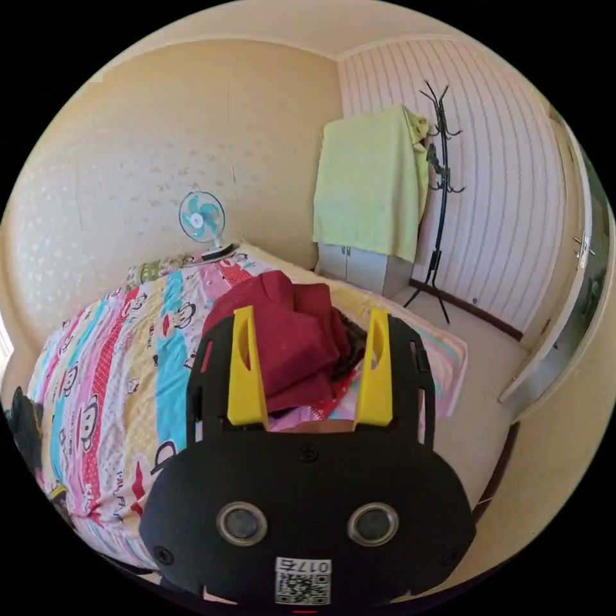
If you measured from the camera, would the surface at [205, 213] or the surface at [298, 204] be closer?
A: the surface at [205, 213] B: the surface at [298, 204]
A
If you measured from the camera, would the surface at [372, 265] or the surface at [378, 193] be closer?
A: the surface at [378, 193] B: the surface at [372, 265]
A
If you measured from the camera, would the surface at [355, 242] or the surface at [171, 391] be closer?
A: the surface at [355, 242] B: the surface at [171, 391]
B
Determine whether the surface at [234, 247] is located at a distance greater than 3 m from the camera.
A: Yes B: No
B
